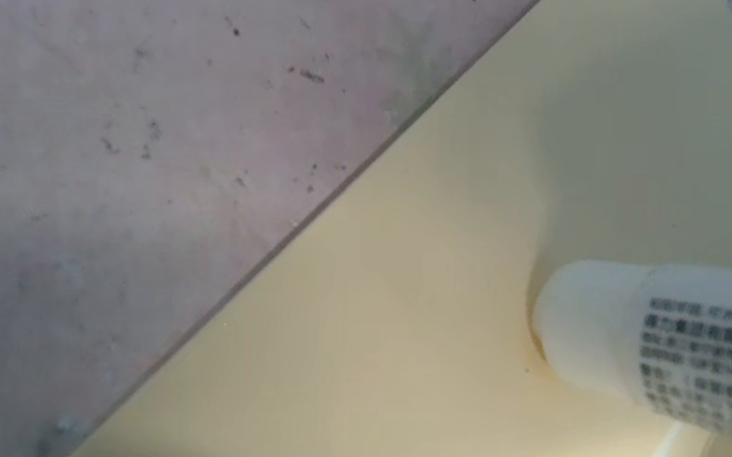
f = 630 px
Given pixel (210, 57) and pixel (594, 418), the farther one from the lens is pixel (594, 418).
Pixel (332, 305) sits 0.10 meters from the camera.
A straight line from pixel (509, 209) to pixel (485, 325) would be 0.02 meters long.
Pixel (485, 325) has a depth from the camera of 0.12 meters.
